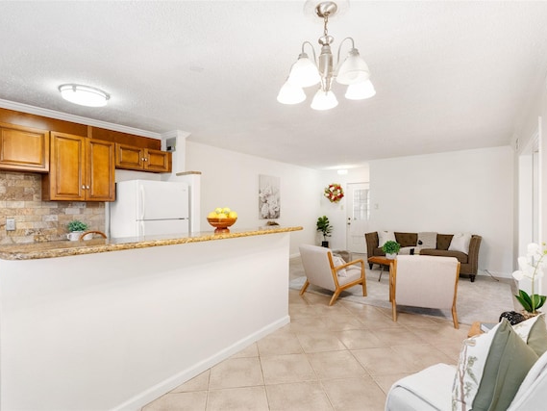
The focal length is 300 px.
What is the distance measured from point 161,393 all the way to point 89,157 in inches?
113

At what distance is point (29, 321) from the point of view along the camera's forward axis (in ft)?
5.10

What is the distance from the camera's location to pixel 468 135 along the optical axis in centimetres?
490

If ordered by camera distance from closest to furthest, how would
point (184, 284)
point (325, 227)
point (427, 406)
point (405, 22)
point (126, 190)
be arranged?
point (427, 406) < point (405, 22) < point (184, 284) < point (126, 190) < point (325, 227)

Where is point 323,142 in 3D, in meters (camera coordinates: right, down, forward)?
(0.88, -1.10, 5.35)

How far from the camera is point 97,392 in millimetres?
1827

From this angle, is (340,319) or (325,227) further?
(325,227)

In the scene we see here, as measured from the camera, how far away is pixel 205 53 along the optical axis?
7.53ft

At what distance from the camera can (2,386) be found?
4.86ft

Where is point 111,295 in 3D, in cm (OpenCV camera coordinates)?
(-103, 57, 191)

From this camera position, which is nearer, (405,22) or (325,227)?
(405,22)

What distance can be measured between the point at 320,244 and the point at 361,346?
6.13m

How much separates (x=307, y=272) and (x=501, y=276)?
159 inches

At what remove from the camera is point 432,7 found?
1.79 metres

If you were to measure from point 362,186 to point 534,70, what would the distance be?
241 inches

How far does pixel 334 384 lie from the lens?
7.51 ft

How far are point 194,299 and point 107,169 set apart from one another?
2.39 metres

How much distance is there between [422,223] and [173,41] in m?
6.28

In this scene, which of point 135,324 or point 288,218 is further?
point 288,218

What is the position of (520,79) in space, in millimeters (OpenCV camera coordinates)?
(2256, -1151, 2799)

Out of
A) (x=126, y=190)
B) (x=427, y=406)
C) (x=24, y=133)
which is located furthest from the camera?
(x=126, y=190)

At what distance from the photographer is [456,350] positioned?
9.34 feet

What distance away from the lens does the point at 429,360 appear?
2.68 metres
